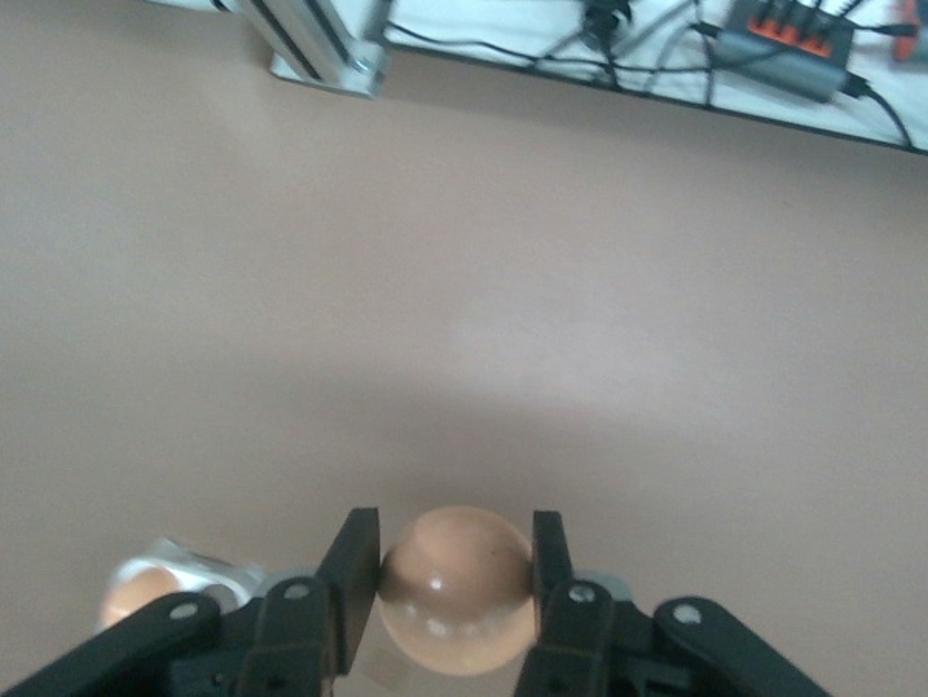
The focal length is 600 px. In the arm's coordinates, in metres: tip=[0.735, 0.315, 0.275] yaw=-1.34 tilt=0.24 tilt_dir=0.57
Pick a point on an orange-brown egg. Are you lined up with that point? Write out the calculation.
Orange-brown egg: at (457, 591)
Spot straight below the gripper: (458, 546)
Gap right in the image ≈ 0.003 m
Gap up in the image ≈ -0.007 m
Image right, in the arm's axes = (cos(yaw), sin(yaw)) = (cos(-1.34), sin(-1.34)) = (0.229, -0.973)
Image up, in the arm's axes = (-sin(yaw), cos(yaw)) = (0.973, 0.229)
Move = gap right × image right + gap up × image up = 0.003 × (0.229, -0.973) + (-0.007) × (0.973, 0.229) = (-0.006, -0.005) m
Target = tip + move = (0.735, 0.315) + (-0.006, -0.005) = (0.729, 0.310) m
Length of the move = √((-0.006)² + (-0.005)²) = 0.008 m
Lined up (within 0.02 m)? 0.008 < 0.02, so yes
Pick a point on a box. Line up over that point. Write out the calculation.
Box: at (153, 581)
Spot straight below the gripper: (458, 546)
Gap right in the image ≈ -0.244 m
Gap up in the image ≈ -0.082 m
Image right, in the arm's axes = (cos(yaw), sin(yaw)) = (cos(-1.34), sin(-1.34)) = (0.229, -0.973)
Image up, in the arm's axes = (-sin(yaw), cos(yaw)) = (0.973, 0.229)
Move = gap right × image right + gap up × image up = -0.244 × (0.229, -0.973) + (-0.082) × (0.973, 0.229) = (-0.136, 0.219) m
Target = tip + move = (0.735, 0.315) + (-0.136, 0.219) = (0.599, 0.534) m
Length of the move = √((-0.136)² + 0.219²) = 0.258 m
Lined up already (within 0.02 m)? 0.258 ≥ 0.02, so no
